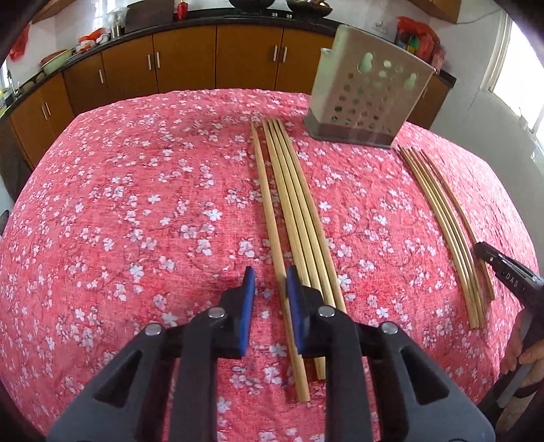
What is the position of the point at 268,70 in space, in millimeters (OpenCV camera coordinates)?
(-16, -939, 1052)

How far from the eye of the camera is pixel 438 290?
0.461 feet

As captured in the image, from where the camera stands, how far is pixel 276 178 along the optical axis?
0.185m

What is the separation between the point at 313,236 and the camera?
15.1 centimetres

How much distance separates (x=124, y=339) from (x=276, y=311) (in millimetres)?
104

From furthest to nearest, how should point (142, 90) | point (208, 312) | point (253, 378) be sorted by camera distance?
point (142, 90) → point (253, 378) → point (208, 312)

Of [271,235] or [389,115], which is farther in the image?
[389,115]

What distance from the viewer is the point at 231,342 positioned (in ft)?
0.212

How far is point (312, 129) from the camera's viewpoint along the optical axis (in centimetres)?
23.5

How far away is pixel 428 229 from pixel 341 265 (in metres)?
0.126

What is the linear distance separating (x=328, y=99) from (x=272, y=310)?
208 millimetres

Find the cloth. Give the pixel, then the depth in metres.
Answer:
[136, 204], 0.152 metres

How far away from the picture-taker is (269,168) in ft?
0.644

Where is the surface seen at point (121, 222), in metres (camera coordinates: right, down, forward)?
(-0.124, 0.000, 0.140)

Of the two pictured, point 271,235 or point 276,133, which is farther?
point 276,133

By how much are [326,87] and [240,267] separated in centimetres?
19.9

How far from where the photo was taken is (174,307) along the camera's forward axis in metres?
0.114

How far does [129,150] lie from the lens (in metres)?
0.191
